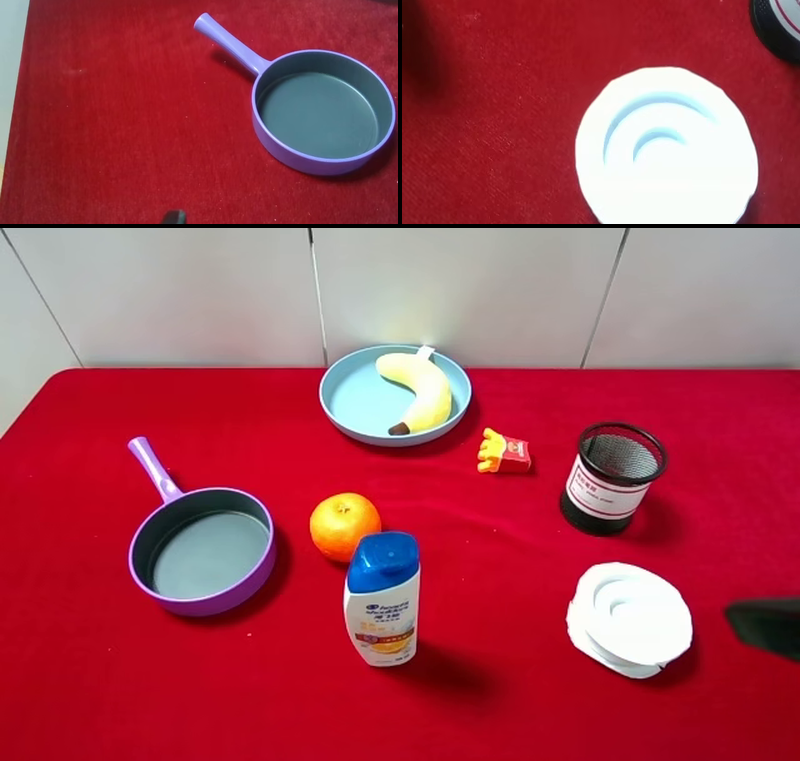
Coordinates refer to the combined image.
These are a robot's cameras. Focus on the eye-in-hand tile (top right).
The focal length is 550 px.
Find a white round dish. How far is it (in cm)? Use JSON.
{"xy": [665, 157], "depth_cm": 33.2}
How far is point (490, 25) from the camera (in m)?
0.365
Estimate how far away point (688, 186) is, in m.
0.324
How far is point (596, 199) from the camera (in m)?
0.303
